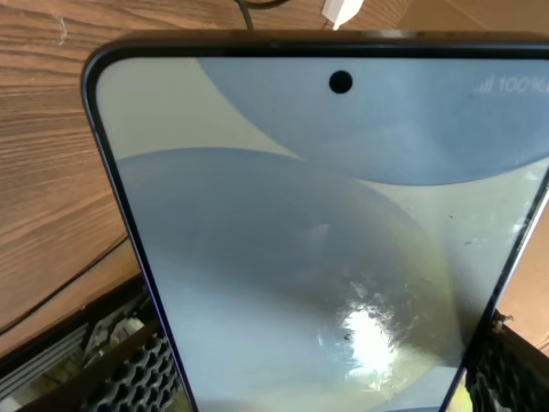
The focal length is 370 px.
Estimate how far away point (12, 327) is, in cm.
35.4
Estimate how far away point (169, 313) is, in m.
0.083
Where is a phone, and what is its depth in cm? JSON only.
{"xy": [333, 161], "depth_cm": 6.3}
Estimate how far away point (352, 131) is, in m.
0.060
